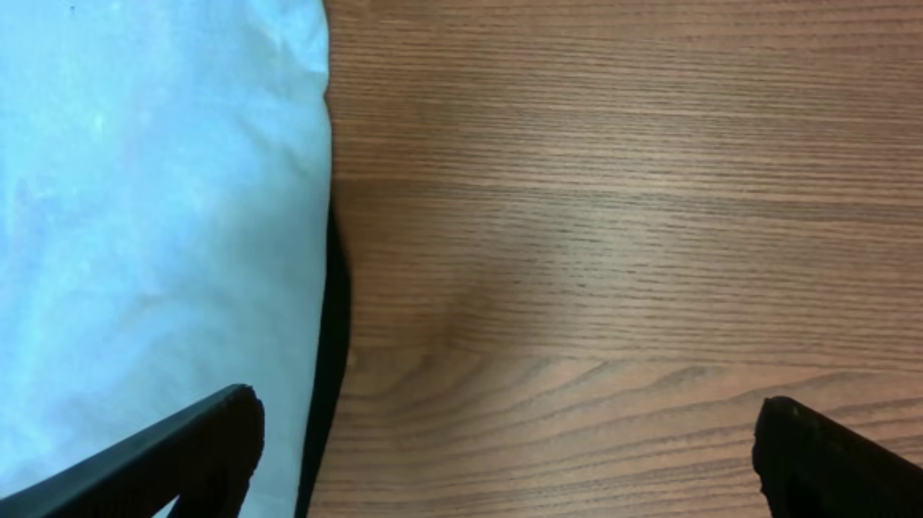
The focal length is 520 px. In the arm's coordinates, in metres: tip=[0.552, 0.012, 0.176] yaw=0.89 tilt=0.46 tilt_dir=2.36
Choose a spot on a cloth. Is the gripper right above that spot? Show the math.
Cloth: pixel (164, 42)
Where the gripper would land: (491, 295)
Offset right in the image ≈ -0.150 m
Offset up in the image ≈ 0.117 m
Image right, in the arm's axes = (cos(yaw), sin(yaw)) = (cos(0.89), sin(0.89)) = (0.629, 0.777)
Image up, in the arm's axes = (-sin(yaw), cos(yaw)) = (-0.777, 0.629)
Move = offset right × image right + offset up × image up = -0.150 × (0.629, 0.777) + 0.117 × (-0.777, 0.629) = (-0.185, -0.043) m
Goal = tip + move = (0.552, 0.012) + (-0.185, -0.043) = (0.367, -0.031) m
Length of the move = √((-0.185)² + (-0.043)²) = 0.190 m
Lined up (within 0.02 m)? 0.190 ≥ 0.02, so no
